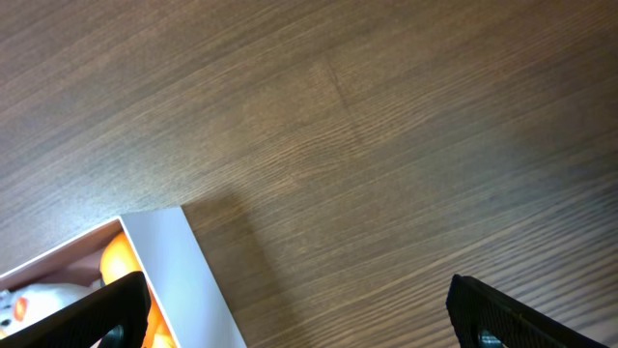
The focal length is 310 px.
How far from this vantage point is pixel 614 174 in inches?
10.95

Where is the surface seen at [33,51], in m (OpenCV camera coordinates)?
(-0.299, -0.133, 0.341)

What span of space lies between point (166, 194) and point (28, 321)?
151 mm

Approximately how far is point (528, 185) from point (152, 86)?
15.00 inches

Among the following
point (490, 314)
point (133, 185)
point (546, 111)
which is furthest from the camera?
point (133, 185)

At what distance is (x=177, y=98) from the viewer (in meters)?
0.322

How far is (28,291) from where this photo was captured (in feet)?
0.918

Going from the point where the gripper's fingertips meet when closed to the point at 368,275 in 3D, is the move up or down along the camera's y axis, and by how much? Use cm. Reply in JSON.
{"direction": "down", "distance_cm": 6.2}

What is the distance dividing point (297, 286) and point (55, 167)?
0.939 feet

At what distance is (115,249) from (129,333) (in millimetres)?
206

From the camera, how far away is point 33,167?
1.097ft

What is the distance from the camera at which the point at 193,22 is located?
0.324m

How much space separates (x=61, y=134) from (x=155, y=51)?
0.447 feet

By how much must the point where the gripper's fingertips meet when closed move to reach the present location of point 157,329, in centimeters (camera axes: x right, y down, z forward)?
(-11.6, 8.7, 14.8)

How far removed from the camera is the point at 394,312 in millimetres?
291

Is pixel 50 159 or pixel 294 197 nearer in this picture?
pixel 294 197

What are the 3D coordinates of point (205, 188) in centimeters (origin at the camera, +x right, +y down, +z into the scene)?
(-10.1, 1.6, 31.5)

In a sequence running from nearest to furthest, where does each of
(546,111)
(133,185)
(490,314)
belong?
1. (490,314)
2. (546,111)
3. (133,185)

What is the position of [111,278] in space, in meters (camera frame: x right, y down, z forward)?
(-0.160, 0.087, 0.256)

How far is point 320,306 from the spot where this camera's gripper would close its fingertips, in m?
0.224

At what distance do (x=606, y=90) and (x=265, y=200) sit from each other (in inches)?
13.02

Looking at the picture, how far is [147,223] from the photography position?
9.75 inches

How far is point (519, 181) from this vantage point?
0.938ft

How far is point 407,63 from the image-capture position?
30.1 cm

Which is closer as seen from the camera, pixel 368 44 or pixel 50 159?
pixel 368 44

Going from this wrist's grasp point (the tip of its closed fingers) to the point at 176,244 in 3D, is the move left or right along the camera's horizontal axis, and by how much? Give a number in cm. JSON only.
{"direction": "left", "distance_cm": 11.4}

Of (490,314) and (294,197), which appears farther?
(294,197)
